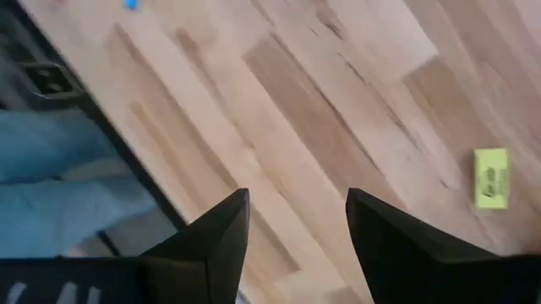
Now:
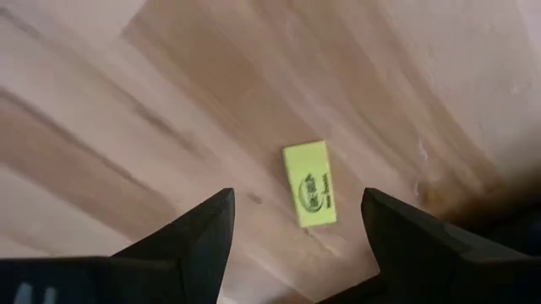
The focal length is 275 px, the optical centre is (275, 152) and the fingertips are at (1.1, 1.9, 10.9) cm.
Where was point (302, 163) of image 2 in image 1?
[486, 160]
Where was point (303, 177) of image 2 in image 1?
[484, 170]
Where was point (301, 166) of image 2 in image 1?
[485, 162]
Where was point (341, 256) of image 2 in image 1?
[500, 244]
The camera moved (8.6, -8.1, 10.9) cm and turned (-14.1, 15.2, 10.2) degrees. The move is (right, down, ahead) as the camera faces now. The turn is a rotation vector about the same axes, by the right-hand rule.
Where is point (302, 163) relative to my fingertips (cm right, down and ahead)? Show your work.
In image 1: (486, 160)
Lens distortion: small
With the camera's turn undone = (486, 160) rotated by (14.1, -15.2, -10.2) degrees = (386, 67)
Parallax in y = 67 − 163 = -96 px
Pixels from centre = 67 − 152 = -85 px
Depth = (focal length × move down − pixels from centre × move ahead) ÷ parallax = (275 × (-8.1) − (-85) × 10.9) ÷ (-96) = (-2227.5 − (-926.5)) ÷ (-96) = -1301 ÷ (-96) = 13.6 cm
Right of the camera = (x − centre x) × depth ÷ focal length = (302 − 275) × 13.6 ÷ 275 = 1.3 cm
Down from the camera = (y − centre y) × depth ÷ focal length = (163 − 152) × 13.6 ÷ 275 = 0.5 cm
Offset = (right, down, depth) − fingertips = (1.3, 0.5, 13.6) − (1.1, 1.9, 10.9) = (0.2, -1.4, 2.7) cm
Between the fingers? no
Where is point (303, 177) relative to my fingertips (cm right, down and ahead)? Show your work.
In image 1: (484, 170)
Lens distortion: small
With the camera's turn undone = (484, 170) rotated by (14.1, -15.2, -10.2) degrees = (385, 77)
Parallax in y = 77 − 177 = -100 px
Pixels from centre = 77 − 152 = -75 px
Depth = (focal length × move down − pixels from centre × move ahead) ÷ parallax = (275 × (-8.1) − (-75) × 10.9) ÷ (-100) = (-2227.5 − (-817.5)) ÷ (-100) = -1410 ÷ (-100) = 14.1 cm
Right of the camera = (x − centre x) × depth ÷ focal length = (303 − 275) × 14.1 ÷ 275 = 1.4 cm
Down from the camera = (y − centre y) × depth ÷ focal length = (177 − 152) × 14.1 ÷ 275 = 1.3 cm
Offset = (right, down, depth) − fingertips = (1.4, 1.3, 14.1) − (1.1, 1.9, 10.9) = (0.3, -0.6, 3.2) cm
Between the fingers? no
